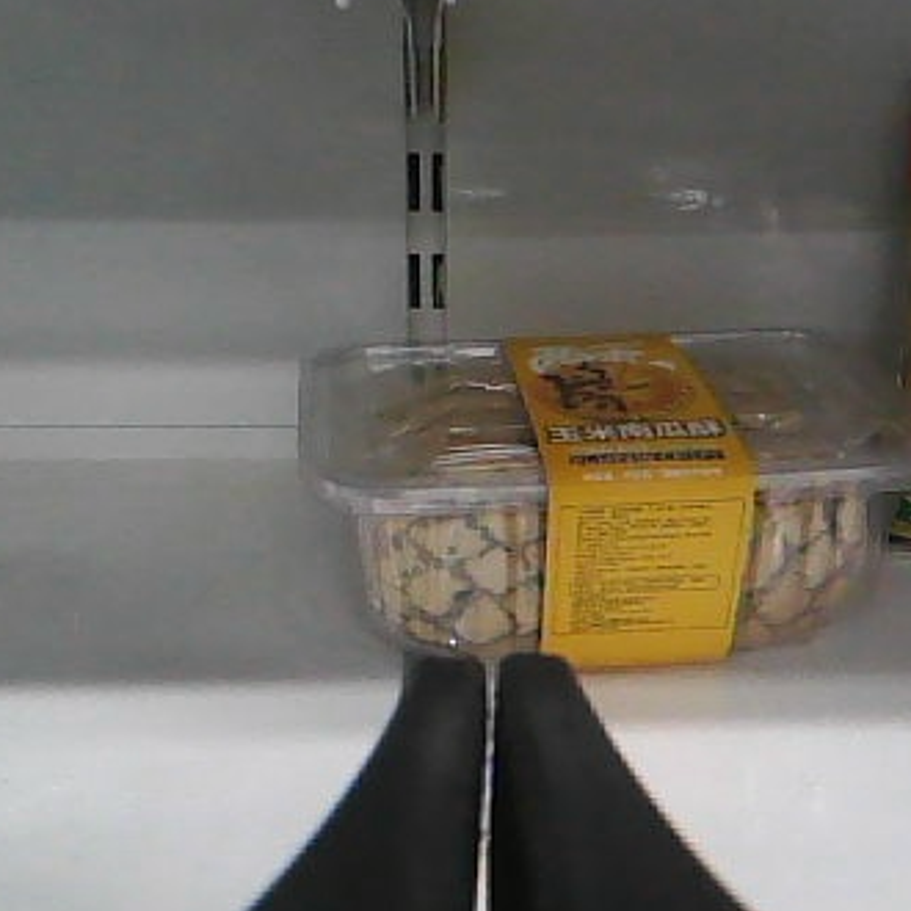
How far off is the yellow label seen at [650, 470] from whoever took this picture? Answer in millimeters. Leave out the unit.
472
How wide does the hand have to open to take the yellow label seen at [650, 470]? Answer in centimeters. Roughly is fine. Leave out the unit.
7
